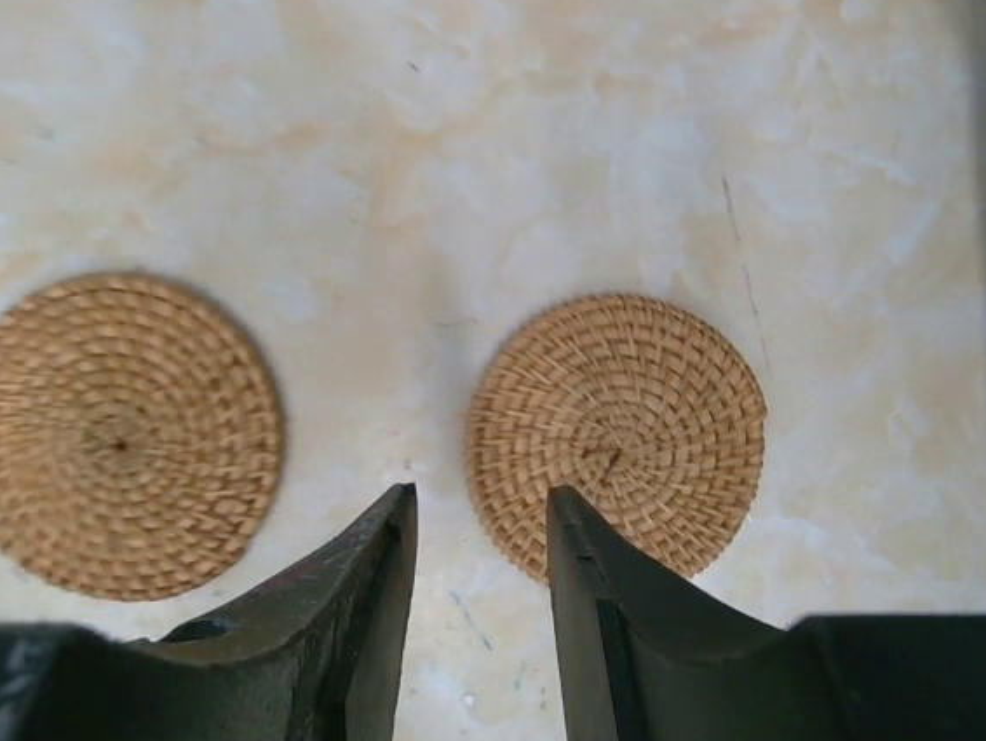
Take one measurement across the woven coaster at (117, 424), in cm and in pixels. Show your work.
Physical size ~ 10.7 cm
Edge pixels: (115, 276), (115, 598)
Size in the image = 598 - 276 = 322 px
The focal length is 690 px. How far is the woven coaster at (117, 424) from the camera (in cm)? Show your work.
Distance from the camera = focal length * physical size / size in the image = 690 * 10.7 / 322 = 22.9 cm
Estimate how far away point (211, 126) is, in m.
0.21
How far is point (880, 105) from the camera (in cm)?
21.8
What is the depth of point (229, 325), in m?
0.22
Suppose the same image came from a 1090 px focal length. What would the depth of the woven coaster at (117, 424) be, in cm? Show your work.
Distance from the camera = focal length * physical size / size in the image = 1090 * 10.7 / 322 = 36.2 cm
